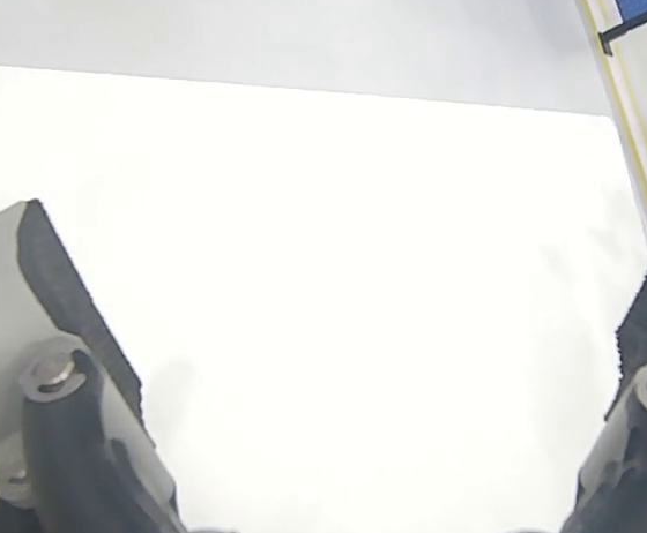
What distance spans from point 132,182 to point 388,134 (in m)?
0.220

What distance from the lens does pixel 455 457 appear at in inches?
16.27

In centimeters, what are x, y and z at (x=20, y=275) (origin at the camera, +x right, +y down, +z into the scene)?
(-4.8, 0.1, 9.3)

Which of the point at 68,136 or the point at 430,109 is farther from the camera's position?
the point at 430,109

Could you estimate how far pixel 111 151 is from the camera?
0.266 meters

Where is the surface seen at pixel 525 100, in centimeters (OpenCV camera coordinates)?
(79.0, -64.8, 206.6)

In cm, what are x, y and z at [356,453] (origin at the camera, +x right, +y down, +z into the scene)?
(2.0, 11.3, 34.2)

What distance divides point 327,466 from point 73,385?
266 mm

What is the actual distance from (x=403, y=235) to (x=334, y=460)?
6.67 inches

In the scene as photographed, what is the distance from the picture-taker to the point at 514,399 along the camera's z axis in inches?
19.26

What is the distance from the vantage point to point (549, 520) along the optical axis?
493 millimetres

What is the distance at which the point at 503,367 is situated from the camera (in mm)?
485

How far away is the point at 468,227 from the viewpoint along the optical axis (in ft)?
1.596

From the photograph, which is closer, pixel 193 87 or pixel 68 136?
pixel 68 136

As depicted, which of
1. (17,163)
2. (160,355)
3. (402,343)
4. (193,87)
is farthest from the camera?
(402,343)

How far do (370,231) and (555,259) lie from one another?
31.0 cm

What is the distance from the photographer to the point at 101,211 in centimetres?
25.8

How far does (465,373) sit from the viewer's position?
441mm

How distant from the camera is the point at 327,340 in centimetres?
34.3

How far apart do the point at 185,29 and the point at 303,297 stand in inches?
36.22

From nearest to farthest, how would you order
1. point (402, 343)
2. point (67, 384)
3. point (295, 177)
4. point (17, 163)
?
point (67, 384)
point (17, 163)
point (295, 177)
point (402, 343)

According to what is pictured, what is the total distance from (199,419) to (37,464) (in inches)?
8.14
